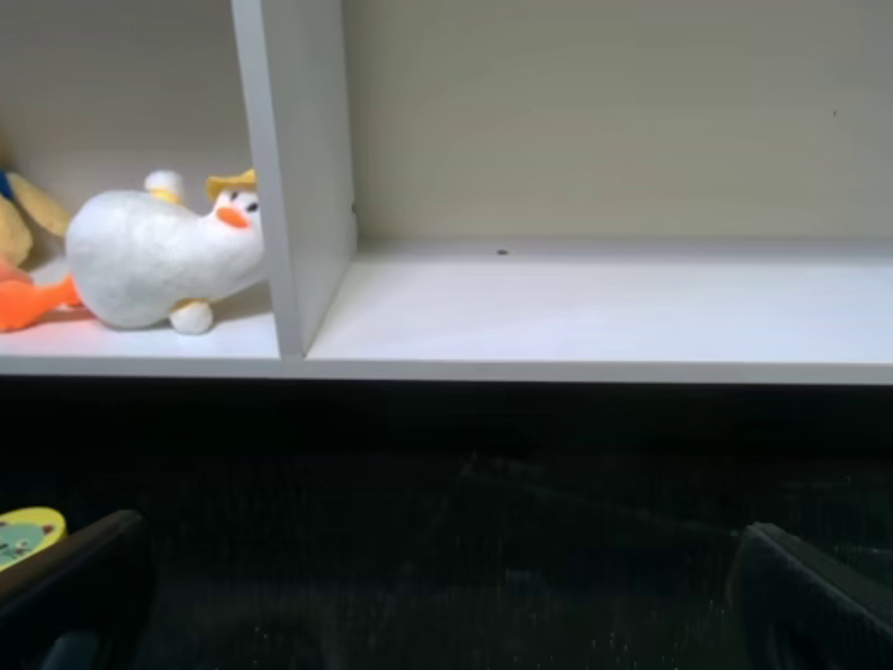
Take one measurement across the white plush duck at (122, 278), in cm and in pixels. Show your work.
Physical size ≈ 7.5 cm
Edges: (121, 193), (123, 327)
Size in the image = √((123 − 121)² + (327 − 193)²) = 134 px
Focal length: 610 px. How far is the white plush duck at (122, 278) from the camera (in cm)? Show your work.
Depth = focal length × physical size / size in the image = 610 × 7.5 / 134 = 34.1 cm
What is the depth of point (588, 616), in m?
0.272
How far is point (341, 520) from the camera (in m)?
0.329
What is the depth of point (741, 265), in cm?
42.3
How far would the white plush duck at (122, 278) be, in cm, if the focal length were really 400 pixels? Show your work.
Depth = focal length × physical size / size in the image = 400 × 7.5 / 134 = 22.4 cm
